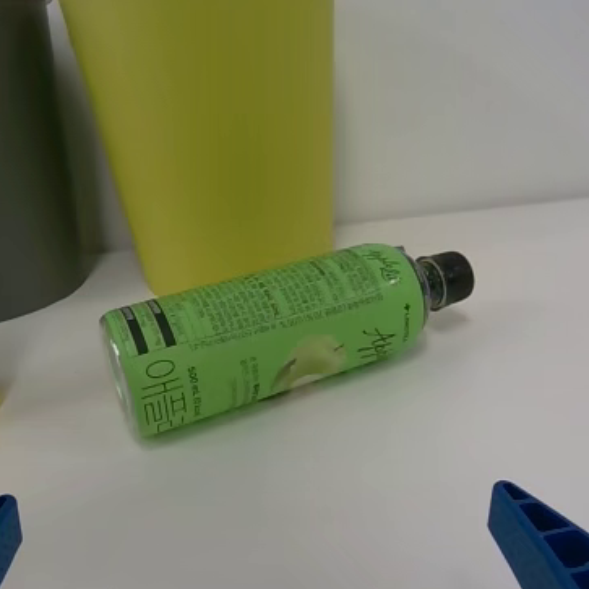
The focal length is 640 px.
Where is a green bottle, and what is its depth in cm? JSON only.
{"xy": [177, 359], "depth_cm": 28.9}
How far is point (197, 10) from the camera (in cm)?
37.6
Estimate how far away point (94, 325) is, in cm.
46.5
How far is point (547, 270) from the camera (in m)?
0.450
